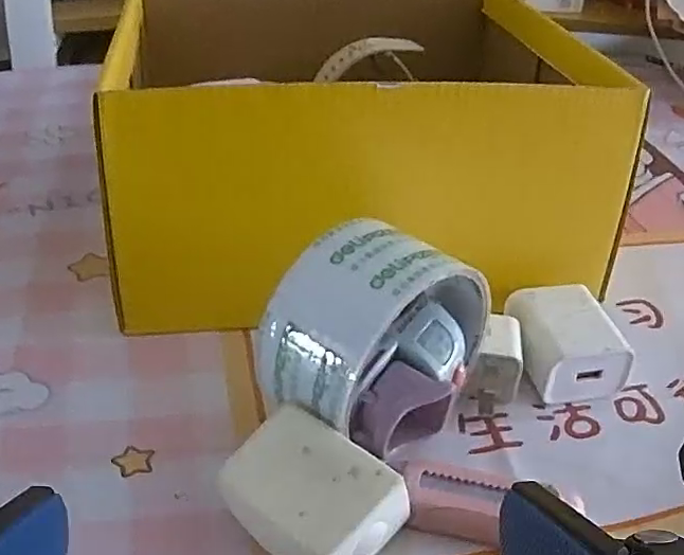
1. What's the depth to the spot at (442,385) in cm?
27.4cm
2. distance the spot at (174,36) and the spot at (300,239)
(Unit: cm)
21.2cm
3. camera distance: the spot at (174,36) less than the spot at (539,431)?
no
